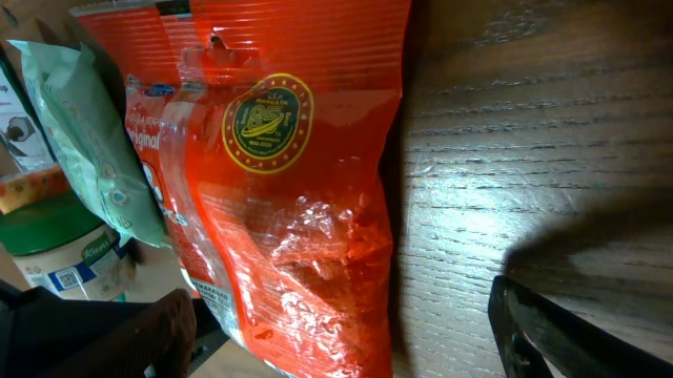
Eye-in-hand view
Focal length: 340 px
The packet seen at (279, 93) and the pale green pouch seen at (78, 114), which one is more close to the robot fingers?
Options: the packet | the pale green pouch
the packet
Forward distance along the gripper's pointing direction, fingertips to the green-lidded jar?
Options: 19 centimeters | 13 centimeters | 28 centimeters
13 centimeters
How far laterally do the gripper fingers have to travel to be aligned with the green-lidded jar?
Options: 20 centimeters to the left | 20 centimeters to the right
20 centimeters to the left
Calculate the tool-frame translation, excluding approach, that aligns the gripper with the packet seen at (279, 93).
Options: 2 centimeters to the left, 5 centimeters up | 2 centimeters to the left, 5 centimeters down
2 centimeters to the left, 5 centimeters up
